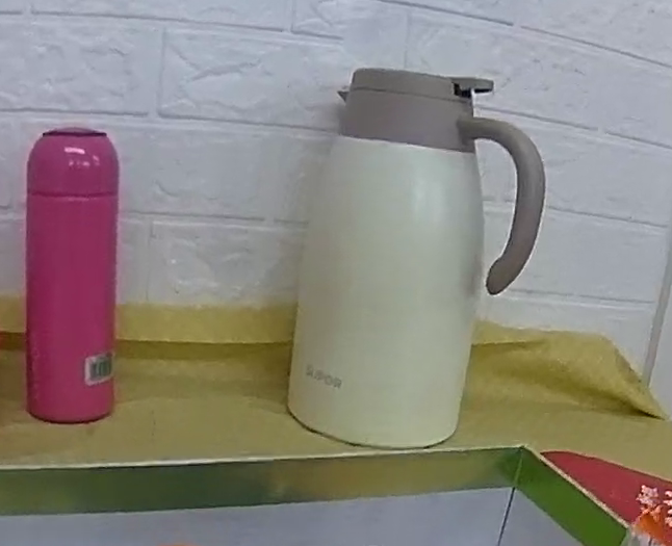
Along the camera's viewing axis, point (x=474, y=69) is sixty-three centimetres out.
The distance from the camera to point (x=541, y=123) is sixty-five centimetres.
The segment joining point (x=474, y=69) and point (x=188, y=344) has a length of thirty-three centimetres.
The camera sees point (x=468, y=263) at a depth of fifty-three centimetres.
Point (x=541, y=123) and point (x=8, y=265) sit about forty-six centimetres from each other.
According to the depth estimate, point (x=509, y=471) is thirty-eight centimetres from the camera.
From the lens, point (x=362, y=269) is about fifty-two centimetres away.
